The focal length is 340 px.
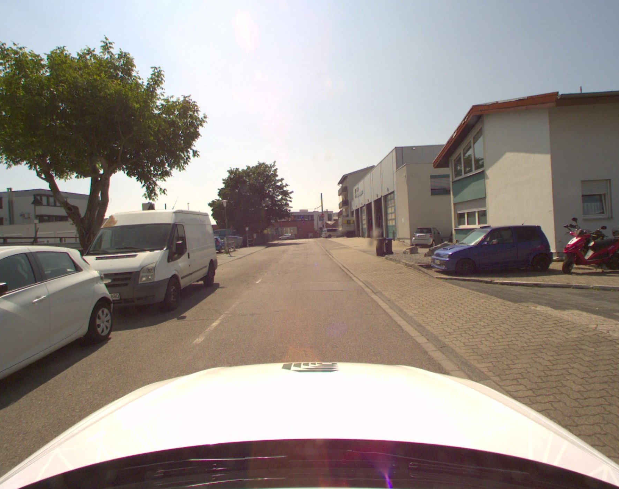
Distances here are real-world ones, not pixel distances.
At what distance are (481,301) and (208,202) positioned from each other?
49439mm

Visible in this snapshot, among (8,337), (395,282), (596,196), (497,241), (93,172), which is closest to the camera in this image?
(8,337)

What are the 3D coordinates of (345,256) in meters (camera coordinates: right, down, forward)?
(2.04, 0.67, 19.44)

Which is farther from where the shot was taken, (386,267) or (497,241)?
(386,267)

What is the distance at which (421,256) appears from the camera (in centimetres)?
1409

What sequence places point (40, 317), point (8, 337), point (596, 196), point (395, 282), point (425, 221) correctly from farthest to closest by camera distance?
1. point (425, 221)
2. point (596, 196)
3. point (395, 282)
4. point (40, 317)
5. point (8, 337)

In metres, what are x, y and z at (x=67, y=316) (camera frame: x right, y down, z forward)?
(-3.16, 0.93, 4.39)

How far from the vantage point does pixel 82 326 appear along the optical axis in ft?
15.5

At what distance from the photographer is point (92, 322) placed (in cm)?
495

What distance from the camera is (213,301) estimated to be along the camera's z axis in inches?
315

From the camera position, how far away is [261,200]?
165 ft

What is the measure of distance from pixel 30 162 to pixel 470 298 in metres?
18.5

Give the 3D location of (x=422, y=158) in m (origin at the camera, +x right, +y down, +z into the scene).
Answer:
(10.45, -7.83, 30.91)

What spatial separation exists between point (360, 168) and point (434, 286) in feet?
190

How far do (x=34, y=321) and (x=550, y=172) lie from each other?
568 inches

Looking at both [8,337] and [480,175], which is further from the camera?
[480,175]

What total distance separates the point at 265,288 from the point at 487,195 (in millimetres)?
12132

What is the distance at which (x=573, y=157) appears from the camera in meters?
11.7

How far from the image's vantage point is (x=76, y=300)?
458cm

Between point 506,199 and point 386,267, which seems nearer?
point 386,267

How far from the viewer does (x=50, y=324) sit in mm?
4058

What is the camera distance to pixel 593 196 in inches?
546

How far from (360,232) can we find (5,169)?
165ft
